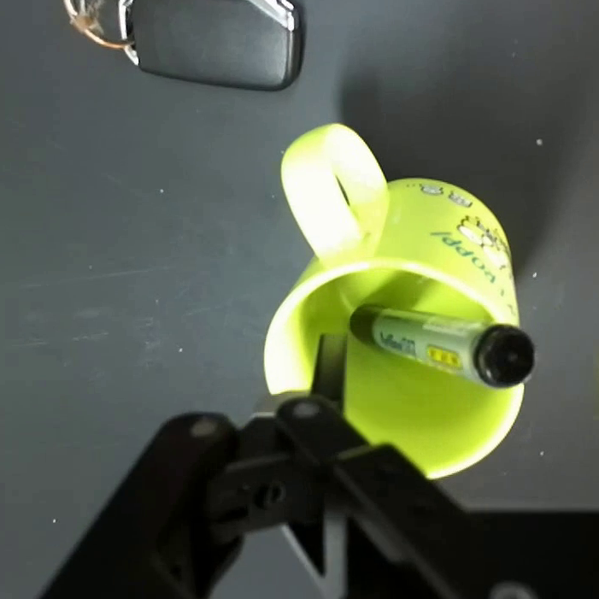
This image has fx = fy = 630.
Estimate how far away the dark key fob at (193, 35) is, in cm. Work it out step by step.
Physical span ~ 7.5 cm
Opposite edges: (122, 32), (301, 40)
Apparent span = sqrt((301 - 122)**2 + (40 - 32)**2) = 179 px
Depth = focal length * physical span / apparent span = 630 * 7.5 / 179 = 26.4 cm
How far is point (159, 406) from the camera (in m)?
0.36
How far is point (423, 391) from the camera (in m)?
0.25
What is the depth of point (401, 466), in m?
0.10
